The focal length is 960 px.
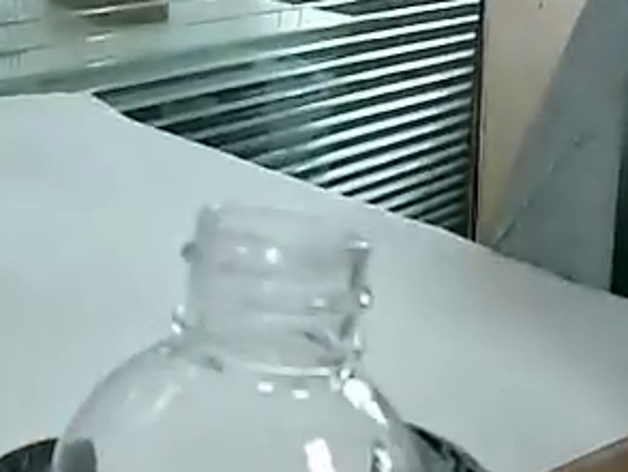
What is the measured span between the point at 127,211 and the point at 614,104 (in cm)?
28.4

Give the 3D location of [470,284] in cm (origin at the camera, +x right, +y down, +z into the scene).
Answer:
(8.5, 2.7, 53.5)

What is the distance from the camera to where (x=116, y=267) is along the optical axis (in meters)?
0.518

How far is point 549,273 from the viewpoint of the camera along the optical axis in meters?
0.549

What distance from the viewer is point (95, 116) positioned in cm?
77.2

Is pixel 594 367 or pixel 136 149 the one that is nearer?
pixel 594 367

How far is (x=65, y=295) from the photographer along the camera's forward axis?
1.584ft

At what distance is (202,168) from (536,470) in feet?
1.194

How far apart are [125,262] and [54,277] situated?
4.2cm

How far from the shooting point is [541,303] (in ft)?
1.712

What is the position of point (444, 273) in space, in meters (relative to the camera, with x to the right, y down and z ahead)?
(0.073, 0.021, 0.547)

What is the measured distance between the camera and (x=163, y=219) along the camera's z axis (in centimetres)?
58.5

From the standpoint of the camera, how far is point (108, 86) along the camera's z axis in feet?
3.073

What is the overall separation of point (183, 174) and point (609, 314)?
29.7 centimetres

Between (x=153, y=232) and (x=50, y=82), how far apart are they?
0.386 m

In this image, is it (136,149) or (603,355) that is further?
(136,149)

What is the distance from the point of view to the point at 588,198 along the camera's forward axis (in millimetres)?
520

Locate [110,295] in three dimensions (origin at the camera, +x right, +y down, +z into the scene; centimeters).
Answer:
(-10.4, 3.0, 48.7)

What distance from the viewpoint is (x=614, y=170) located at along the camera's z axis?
0.505 m
